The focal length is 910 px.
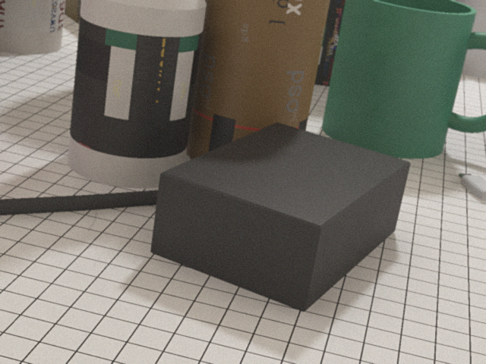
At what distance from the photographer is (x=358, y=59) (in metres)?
0.52

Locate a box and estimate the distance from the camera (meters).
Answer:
(279, 211), 0.330 meters

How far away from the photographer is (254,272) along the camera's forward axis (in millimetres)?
341

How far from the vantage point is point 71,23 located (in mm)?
731

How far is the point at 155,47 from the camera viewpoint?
401mm

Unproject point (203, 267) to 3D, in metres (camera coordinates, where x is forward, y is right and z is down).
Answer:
(0.352, -0.015, 0.033)

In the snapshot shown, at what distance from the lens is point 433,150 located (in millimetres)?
537

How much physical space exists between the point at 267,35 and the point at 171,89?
0.05m

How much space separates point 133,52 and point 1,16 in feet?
0.79

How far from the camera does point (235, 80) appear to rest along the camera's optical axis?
1.408 feet

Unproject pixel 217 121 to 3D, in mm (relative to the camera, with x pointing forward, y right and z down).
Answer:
(439, -12, -29)

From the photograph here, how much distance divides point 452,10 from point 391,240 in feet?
0.67

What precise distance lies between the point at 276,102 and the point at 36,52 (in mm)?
252

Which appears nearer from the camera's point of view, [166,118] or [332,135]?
[166,118]

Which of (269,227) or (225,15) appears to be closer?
(269,227)

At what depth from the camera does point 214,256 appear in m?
0.35

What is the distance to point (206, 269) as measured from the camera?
1.151 feet

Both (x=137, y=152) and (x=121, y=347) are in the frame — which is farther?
(x=137, y=152)
